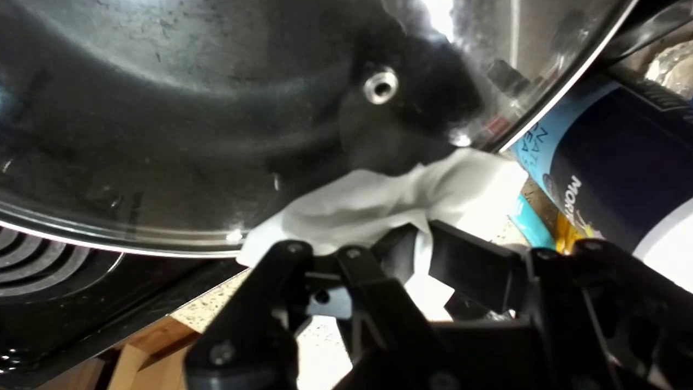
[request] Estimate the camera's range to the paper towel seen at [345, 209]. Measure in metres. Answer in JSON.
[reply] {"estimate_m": 0.159}
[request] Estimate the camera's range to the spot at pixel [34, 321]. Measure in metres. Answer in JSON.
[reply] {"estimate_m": 0.286}
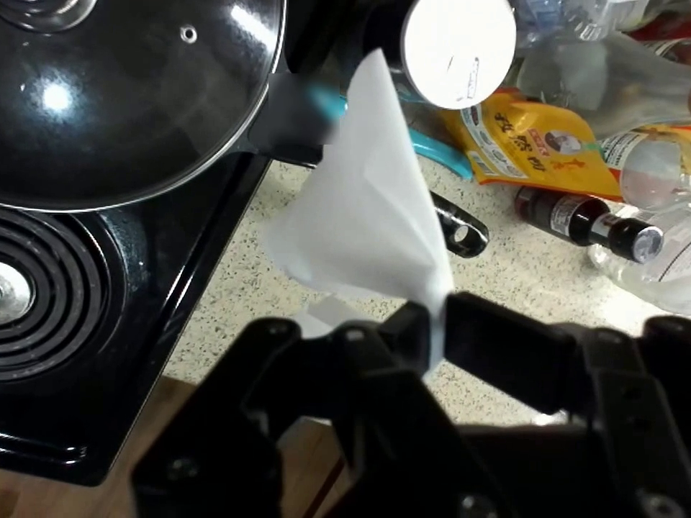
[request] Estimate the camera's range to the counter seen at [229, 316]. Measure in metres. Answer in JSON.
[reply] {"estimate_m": 0.529}
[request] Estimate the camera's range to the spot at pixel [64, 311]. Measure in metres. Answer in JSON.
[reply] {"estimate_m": 0.422}
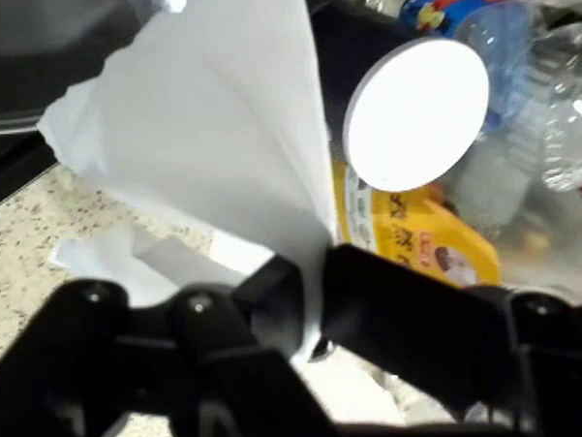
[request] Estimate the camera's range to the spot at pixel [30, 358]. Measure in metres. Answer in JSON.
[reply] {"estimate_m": 0.102}
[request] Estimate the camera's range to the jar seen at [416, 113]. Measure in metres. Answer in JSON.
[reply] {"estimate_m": 0.382}
